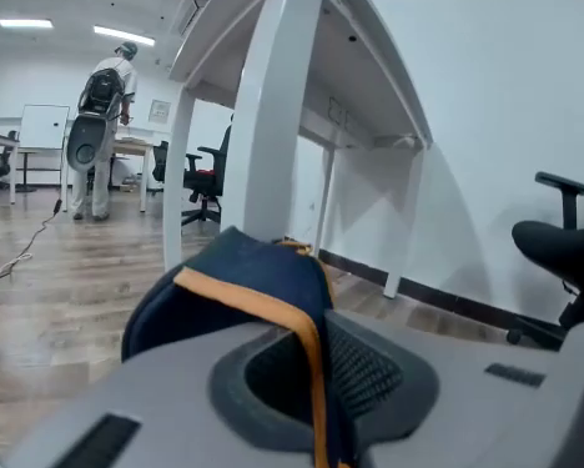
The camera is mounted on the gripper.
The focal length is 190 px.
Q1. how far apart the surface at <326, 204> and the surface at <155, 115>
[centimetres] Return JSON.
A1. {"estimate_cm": 491.0}

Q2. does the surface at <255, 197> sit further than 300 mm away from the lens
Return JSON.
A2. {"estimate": false}

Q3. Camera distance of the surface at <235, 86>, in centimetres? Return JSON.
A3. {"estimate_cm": 50.4}

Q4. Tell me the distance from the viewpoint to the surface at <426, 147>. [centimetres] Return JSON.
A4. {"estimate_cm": 62.0}

